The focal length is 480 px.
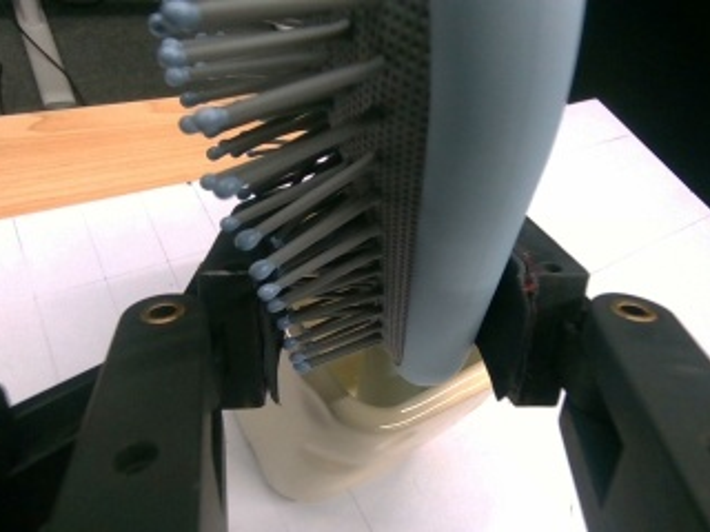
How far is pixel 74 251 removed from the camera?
0.235 metres

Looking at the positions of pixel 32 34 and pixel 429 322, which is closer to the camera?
pixel 429 322

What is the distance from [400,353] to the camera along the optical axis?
0.319 feet

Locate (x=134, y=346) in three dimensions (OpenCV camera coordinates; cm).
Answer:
(-3.2, 1.2, 6.9)

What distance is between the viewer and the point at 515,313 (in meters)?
0.087

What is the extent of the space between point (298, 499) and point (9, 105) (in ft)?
4.282

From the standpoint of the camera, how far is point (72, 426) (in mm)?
69

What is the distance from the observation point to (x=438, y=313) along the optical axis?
85 mm

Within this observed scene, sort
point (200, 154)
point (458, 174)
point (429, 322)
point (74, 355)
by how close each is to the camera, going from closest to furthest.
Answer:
1. point (458, 174)
2. point (429, 322)
3. point (74, 355)
4. point (200, 154)

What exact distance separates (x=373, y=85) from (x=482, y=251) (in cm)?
2.9

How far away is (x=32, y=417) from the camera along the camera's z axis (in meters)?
0.066

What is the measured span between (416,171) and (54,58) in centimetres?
149.0

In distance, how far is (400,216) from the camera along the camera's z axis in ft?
0.242

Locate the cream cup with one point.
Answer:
(367, 433)

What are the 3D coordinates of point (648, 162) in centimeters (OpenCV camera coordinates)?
(26.0, -9.1, 42.7)

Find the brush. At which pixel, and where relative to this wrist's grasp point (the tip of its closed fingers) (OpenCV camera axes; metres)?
(475,198), offset (0.013, -0.005, -0.042)

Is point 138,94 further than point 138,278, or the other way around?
point 138,94

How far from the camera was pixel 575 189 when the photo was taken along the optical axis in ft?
1.247

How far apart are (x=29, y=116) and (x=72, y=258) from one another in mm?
130
